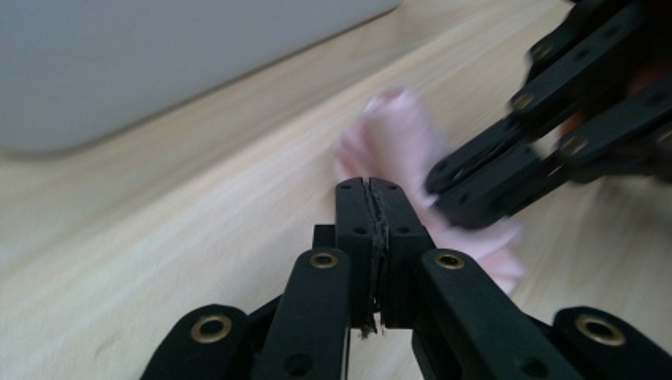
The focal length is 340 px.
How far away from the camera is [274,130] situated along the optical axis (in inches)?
7.00

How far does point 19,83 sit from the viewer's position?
0.114 metres

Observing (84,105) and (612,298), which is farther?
(612,298)

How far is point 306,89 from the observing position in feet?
0.660

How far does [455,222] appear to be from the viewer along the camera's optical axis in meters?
0.111

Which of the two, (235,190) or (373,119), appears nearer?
(373,119)

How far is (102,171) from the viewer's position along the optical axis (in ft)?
0.474

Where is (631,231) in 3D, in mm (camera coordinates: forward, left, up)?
(187, -163, -23)

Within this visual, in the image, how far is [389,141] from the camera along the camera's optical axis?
0.123 metres

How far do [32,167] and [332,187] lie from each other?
12.5cm

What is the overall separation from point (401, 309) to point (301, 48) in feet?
0.614

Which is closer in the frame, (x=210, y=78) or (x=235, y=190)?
(x=235, y=190)

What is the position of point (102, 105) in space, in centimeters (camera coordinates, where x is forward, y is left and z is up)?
(14.1, 9.6, 3.5)

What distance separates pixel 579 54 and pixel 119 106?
0.588 ft

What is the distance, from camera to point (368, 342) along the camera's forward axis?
0.125 metres

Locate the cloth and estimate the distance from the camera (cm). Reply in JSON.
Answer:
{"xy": [395, 135], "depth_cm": 12.1}

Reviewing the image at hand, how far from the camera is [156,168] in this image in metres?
0.151

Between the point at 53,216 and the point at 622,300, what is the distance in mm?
246
